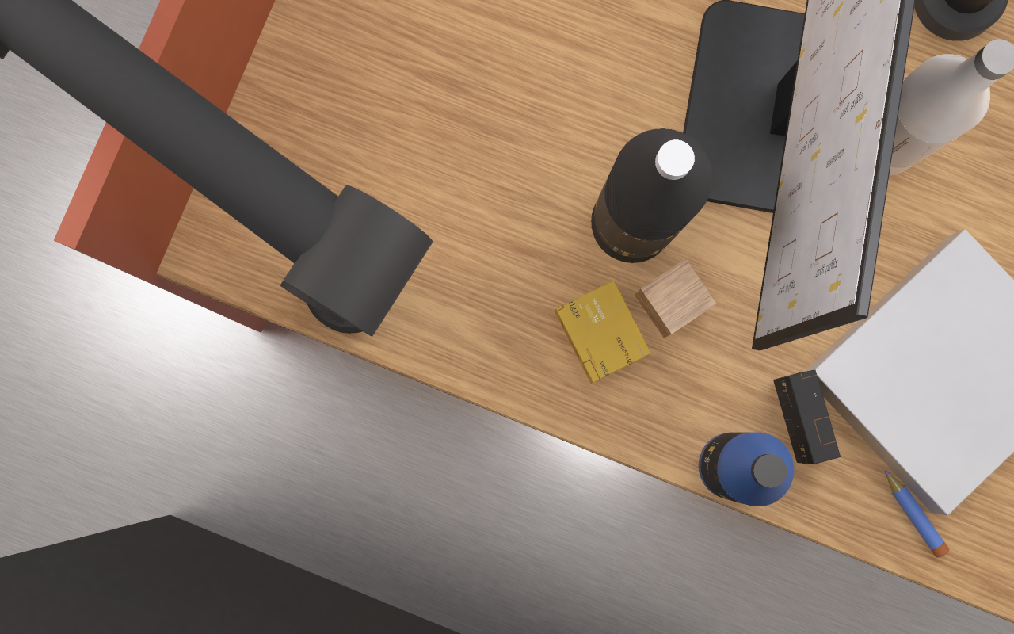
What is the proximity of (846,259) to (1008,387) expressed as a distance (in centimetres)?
48.1

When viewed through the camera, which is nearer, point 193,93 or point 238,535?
point 193,93

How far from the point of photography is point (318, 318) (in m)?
1.28

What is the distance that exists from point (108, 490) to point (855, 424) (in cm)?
117.6

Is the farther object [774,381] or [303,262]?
[774,381]

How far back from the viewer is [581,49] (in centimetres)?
134.9

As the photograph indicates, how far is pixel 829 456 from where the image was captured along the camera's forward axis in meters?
1.24

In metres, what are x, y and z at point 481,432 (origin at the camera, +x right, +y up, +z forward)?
(-0.040, -0.179, 1.948)

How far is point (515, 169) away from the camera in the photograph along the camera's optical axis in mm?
1336

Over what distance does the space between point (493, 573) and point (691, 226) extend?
801 millimetres

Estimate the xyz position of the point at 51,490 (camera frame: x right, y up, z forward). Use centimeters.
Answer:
(-70.3, -26.8, 192.9)

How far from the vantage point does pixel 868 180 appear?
0.87m

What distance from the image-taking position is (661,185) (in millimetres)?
1052

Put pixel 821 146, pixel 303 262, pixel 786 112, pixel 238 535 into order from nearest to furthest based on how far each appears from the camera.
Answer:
pixel 303 262 → pixel 821 146 → pixel 786 112 → pixel 238 535

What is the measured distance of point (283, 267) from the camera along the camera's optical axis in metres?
1.32

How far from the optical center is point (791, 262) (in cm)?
106.9

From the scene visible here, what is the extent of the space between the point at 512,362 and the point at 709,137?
319 mm
